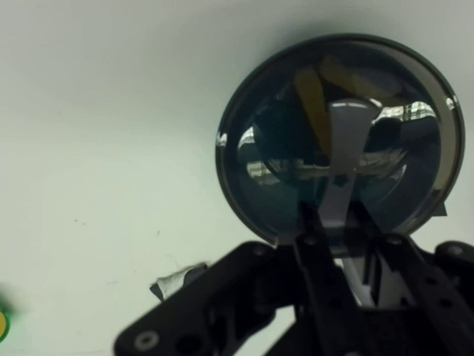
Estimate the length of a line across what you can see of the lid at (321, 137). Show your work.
Actual span ≈ 12.5 cm
Endpoints: (216, 145), (462, 127)
Apparent span = √((462 - 216)² + (145 - 127)²) = 247 px
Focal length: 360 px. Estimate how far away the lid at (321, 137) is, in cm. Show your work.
Distance = focal length × actual span / apparent span = 360 × 12.5 / 247 = 18.2 cm
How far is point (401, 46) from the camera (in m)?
0.175
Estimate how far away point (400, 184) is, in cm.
18.9
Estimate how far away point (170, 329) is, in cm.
8.7
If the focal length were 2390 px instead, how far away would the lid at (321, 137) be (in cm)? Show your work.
Distance = focal length × actual span / apparent span = 2390 × 12.5 / 247 = 121.0 cm
